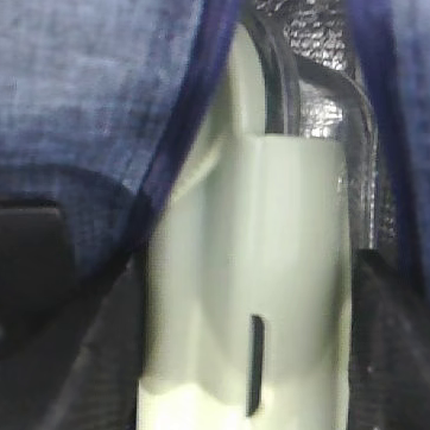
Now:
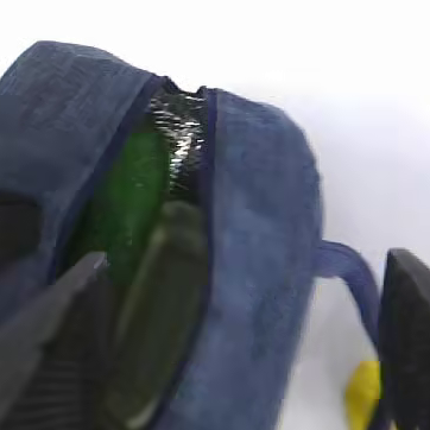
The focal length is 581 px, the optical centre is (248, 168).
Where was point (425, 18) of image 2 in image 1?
out of view
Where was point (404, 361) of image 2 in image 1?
on the gripper
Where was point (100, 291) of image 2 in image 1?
on the gripper
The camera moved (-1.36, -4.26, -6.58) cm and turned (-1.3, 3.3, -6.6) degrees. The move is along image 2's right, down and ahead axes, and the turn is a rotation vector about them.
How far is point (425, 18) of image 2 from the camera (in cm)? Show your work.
Same point in image 1: out of view, so can't triangulate
Estimated depth ~ 34.3 cm
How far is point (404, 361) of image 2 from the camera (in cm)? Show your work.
Same point in image 1: it moves with the camera, so can't triangulate
Estimated depth ~ 10.2 cm
